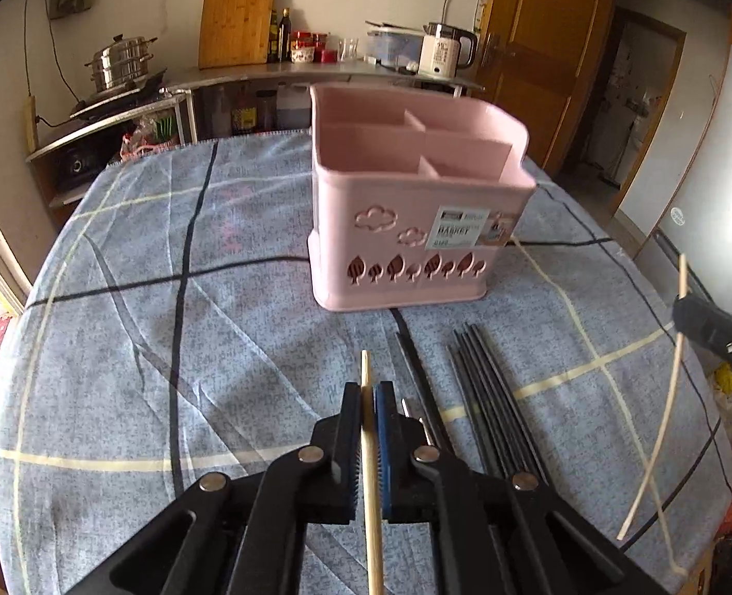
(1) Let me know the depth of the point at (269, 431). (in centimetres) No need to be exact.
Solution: 17 centimetres, roughly.
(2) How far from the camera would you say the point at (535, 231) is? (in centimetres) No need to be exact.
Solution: Roughly 34 centimetres.
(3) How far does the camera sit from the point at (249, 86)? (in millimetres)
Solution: Estimated at 1085 millimetres.
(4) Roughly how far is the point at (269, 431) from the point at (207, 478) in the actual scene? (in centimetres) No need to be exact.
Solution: 11 centimetres or so.
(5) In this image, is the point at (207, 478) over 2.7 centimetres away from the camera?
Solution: yep
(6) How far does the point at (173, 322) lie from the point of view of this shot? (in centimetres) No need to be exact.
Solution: 21 centimetres, roughly.
